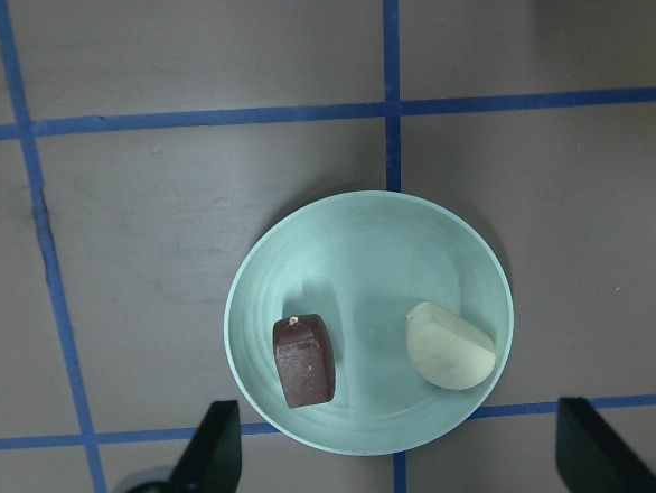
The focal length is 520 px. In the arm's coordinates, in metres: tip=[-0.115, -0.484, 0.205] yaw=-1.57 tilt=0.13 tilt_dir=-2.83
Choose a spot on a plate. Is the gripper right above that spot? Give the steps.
Plate: at (355, 258)
Going straight down, the gripper lands at: (362, 240)
Offset right in the picture ≈ -0.005 m
Offset up in the picture ≈ -0.013 m
Picture right, in the arm's axes = (cos(yaw), sin(yaw)) = (cos(-1.57), sin(-1.57)) = (0.001, -1.000)
Picture up, in the arm's axes = (-sin(yaw), cos(yaw)) = (1.000, 0.001)
Move = offset right · picture right + offset up · picture up = -0.005 · (0.001, -1.000) + (-0.013) · (1.000, 0.001) = (-0.013, 0.005) m
Target = tip + move = (-0.115, -0.484) + (-0.013, 0.005) = (-0.128, -0.479) m
Distance to move = √((-0.013)² + 0.005²) = 0.014 m
Lined up (within 0.02 m)? 0.014 < 0.02, so yes
